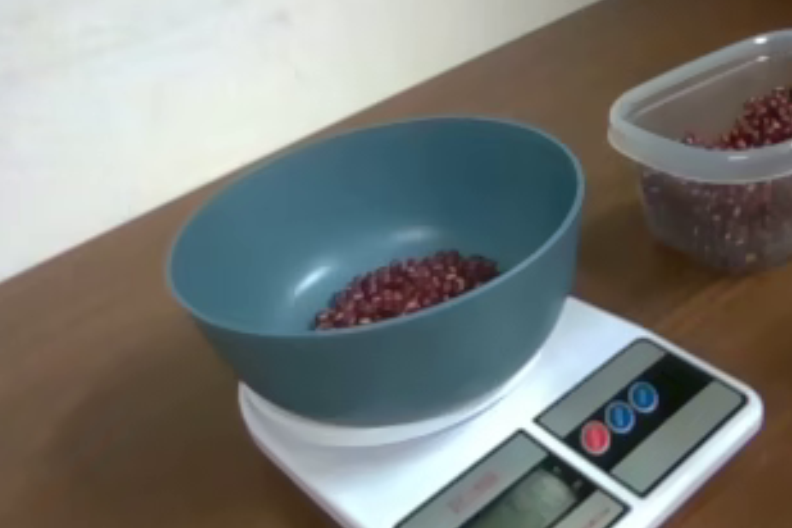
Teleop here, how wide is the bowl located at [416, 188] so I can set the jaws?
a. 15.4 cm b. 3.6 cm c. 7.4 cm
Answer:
a
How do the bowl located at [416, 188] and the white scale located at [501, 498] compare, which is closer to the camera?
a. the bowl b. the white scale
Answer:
b
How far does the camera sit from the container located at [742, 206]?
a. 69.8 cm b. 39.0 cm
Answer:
b
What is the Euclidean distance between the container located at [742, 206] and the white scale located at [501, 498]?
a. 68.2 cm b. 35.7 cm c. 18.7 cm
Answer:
c
